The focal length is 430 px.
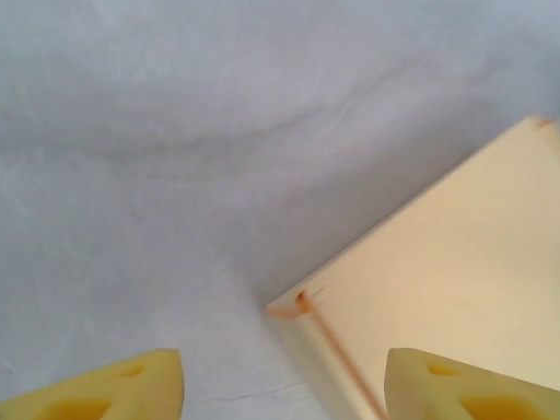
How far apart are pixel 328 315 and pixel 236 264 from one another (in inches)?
2.09

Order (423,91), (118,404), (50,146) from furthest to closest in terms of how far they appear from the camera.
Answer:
(423,91) > (50,146) > (118,404)

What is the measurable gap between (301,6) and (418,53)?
0.231ft

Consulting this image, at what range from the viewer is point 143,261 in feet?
0.55

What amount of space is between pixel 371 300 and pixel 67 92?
142 mm

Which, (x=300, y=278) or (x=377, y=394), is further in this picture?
(x=300, y=278)

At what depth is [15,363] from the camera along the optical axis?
147 mm

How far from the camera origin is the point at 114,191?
6.68 inches

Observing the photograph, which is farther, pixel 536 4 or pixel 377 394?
pixel 536 4

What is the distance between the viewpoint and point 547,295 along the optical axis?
0.17 meters

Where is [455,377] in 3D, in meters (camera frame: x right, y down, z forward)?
(0.031, 0.029, 0.074)

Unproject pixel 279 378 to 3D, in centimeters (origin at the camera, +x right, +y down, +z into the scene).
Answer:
(0.0, 6.9, 17.6)

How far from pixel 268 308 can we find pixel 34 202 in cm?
9.9

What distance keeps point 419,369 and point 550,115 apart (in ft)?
0.81

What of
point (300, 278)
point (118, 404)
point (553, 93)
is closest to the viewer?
point (118, 404)

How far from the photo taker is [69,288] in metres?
0.16

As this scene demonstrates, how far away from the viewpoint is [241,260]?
0.592 ft

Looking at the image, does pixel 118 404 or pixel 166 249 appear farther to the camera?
pixel 166 249

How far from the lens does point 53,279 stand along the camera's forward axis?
0.16m

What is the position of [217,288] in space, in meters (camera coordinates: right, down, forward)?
(-0.026, 0.032, 0.175)

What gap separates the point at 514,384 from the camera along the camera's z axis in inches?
2.83

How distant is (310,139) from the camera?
7.99 inches

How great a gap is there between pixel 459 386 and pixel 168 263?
0.408 ft
